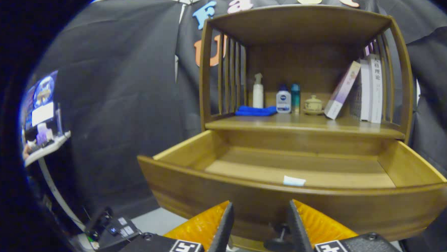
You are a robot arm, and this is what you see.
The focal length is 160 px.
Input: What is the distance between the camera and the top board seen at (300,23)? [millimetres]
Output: 385 mm
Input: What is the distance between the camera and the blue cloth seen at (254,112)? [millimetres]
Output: 597 mm
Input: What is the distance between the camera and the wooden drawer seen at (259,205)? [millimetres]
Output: 158 mm
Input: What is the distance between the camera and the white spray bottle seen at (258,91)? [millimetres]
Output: 681 mm
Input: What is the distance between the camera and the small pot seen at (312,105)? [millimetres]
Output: 542 mm
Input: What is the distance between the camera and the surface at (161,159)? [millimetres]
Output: 300 mm
